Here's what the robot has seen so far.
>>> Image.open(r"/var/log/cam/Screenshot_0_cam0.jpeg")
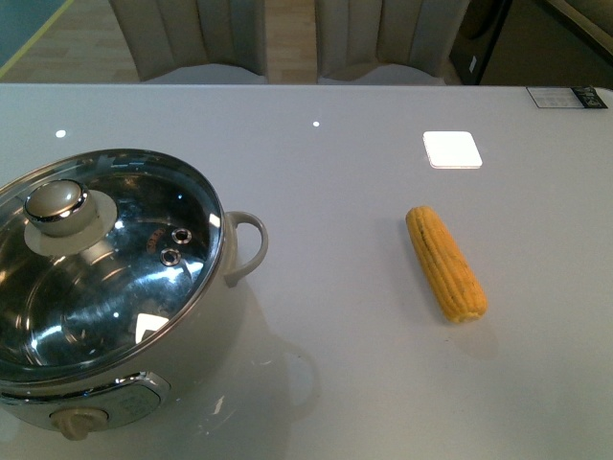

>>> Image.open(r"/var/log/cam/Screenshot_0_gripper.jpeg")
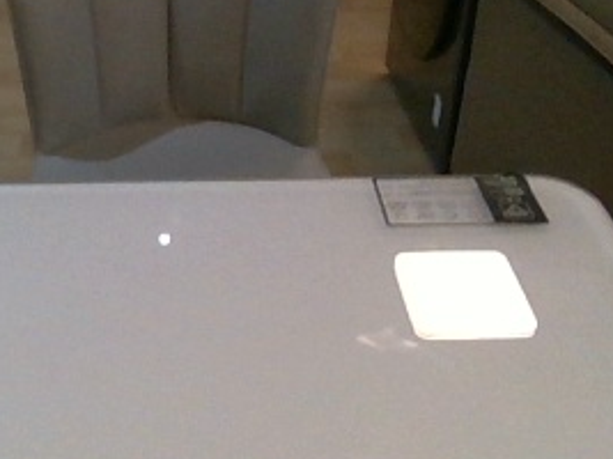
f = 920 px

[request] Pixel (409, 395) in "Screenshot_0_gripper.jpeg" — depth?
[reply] I'd estimate 24.5 inches.
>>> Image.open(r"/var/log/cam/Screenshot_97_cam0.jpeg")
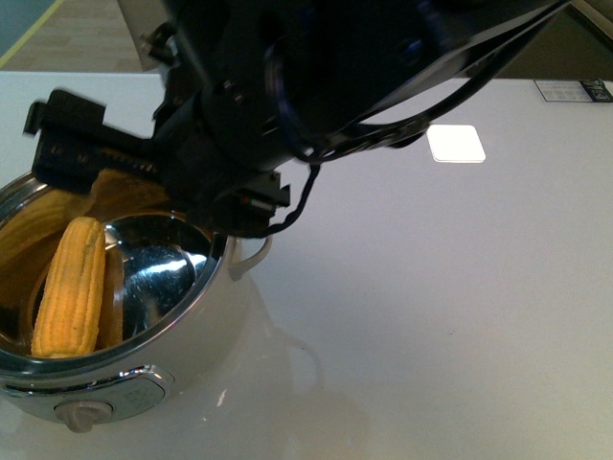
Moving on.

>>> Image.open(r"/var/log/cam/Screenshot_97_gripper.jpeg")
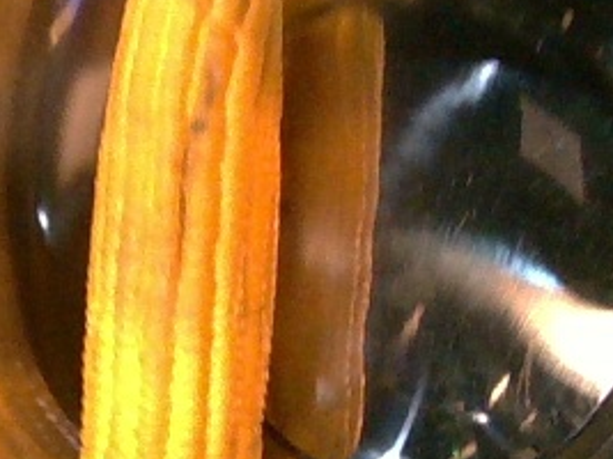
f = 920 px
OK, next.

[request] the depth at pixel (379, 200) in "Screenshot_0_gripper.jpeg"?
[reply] I'd estimate 32.1 inches.
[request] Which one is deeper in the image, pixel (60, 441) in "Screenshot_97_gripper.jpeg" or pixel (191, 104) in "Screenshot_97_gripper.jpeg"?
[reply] Pixel (60, 441) in "Screenshot_97_gripper.jpeg", by depth.
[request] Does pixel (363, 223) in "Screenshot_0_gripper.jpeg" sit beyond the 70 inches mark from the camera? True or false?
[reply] false
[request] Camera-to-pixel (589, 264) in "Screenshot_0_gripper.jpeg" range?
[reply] That's 30.1 inches.
